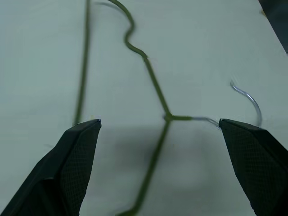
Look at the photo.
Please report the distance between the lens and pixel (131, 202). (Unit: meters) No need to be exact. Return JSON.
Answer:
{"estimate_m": 0.11}
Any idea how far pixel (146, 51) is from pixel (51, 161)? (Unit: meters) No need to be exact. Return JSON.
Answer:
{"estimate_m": 0.13}
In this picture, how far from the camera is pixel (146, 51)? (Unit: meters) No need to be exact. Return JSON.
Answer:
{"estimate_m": 0.16}
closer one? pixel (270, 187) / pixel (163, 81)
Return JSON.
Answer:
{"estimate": "pixel (270, 187)"}
